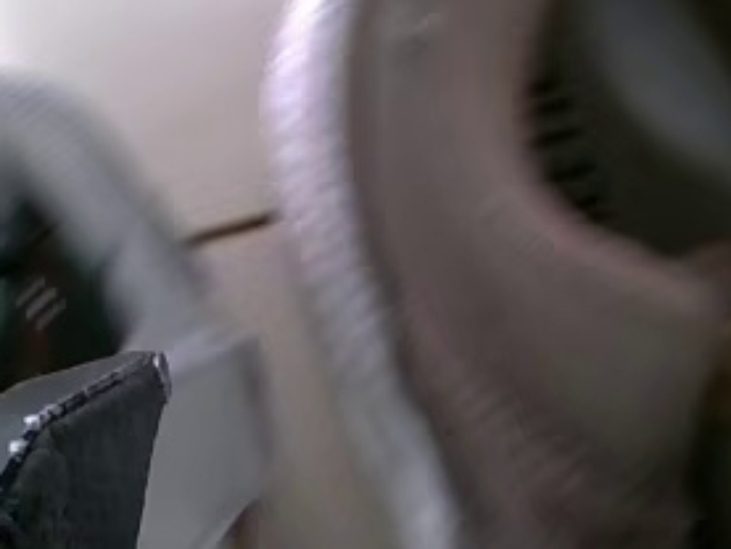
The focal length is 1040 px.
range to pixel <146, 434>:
95 mm
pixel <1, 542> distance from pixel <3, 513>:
2 mm
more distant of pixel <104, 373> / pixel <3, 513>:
Pixel <104, 373>
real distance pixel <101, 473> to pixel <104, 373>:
9 mm
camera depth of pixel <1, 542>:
66 mm
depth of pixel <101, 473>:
84 mm
